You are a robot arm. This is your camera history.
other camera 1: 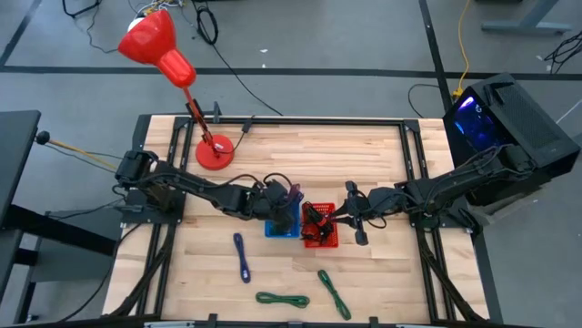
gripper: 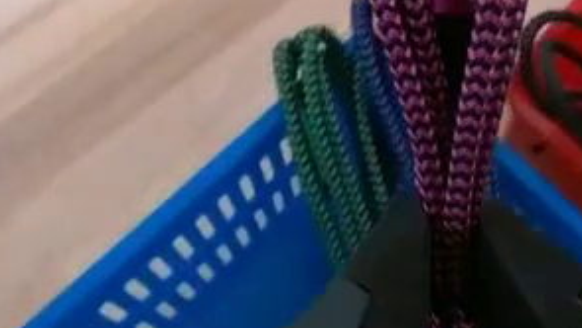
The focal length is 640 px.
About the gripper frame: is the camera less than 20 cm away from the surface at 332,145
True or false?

true

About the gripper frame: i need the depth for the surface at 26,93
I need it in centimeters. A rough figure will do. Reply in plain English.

22 cm from the camera.

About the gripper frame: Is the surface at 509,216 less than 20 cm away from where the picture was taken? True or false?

true

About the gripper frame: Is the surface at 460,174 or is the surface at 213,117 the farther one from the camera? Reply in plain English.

It would be the surface at 213,117.

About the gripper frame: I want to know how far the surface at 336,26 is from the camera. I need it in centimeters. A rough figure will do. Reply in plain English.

The depth is 23 cm.

